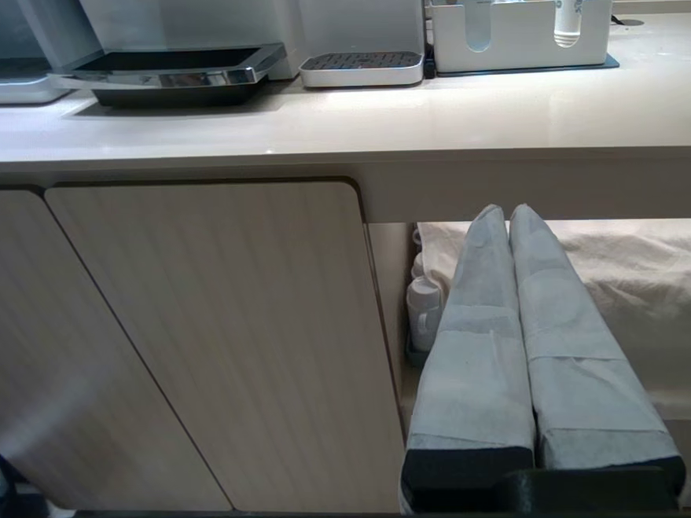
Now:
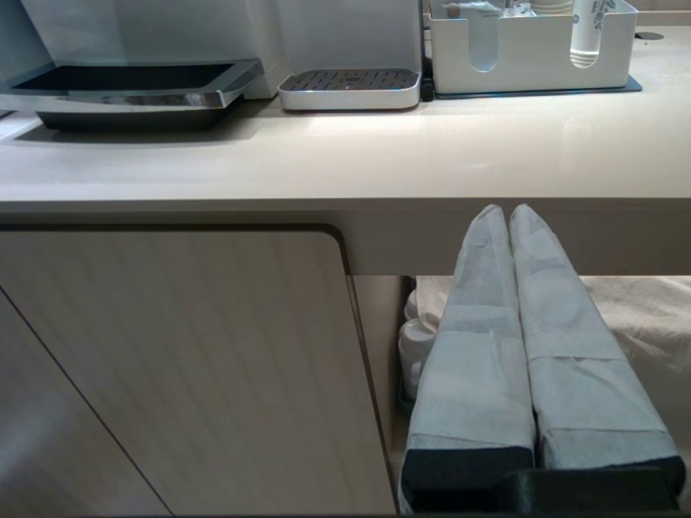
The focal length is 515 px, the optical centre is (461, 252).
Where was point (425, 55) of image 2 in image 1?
[427, 41]
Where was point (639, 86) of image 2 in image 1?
[616, 63]
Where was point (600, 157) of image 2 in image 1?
[579, 118]
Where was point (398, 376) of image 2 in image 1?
[407, 328]
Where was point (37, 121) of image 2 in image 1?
[93, 99]
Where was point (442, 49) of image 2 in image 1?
[441, 31]
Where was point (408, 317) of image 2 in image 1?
[414, 276]
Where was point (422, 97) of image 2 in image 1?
[425, 75]
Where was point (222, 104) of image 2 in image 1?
[254, 79]
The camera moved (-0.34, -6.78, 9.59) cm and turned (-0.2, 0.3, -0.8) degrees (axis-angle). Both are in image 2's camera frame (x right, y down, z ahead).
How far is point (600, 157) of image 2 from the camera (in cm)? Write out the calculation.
Match in image 1: (579, 118)
Lens distortion: small
Without the rotation = (579, 118) rotated by (0.2, -0.3, 0.8) degrees = (578, 118)
Disparity in y = 118 − 157 = -39 px
Pixels from centre = 118 − 252 = -134 px
Depth = (focal length × move down − pixels from centre × move ahead) / disparity = (515 × (-6.78) − (-134) × 9.59) / (-39) = (-3491.7 − (-1285.06)) / (-39) = -2206.64 / (-39) = 56.6 cm
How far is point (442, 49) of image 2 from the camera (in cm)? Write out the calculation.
Match in image 1: (441, 31)
Lens distortion: small
Without the rotation = (441, 31) rotated by (0.2, -0.3, 0.8) degrees = (441, 29)
Disparity in y = 29 − 49 = -20 px
Pixels from centre = 29 − 252 = -223 px
Depth = (focal length × move down − pixels from centre × move ahead) / disparity = (515 × (-6.78) − (-223) × 9.59) / (-20) = (-3491.7 − (-2138.57)) / (-20) = -1353.13 / (-20) = 67.7 cm
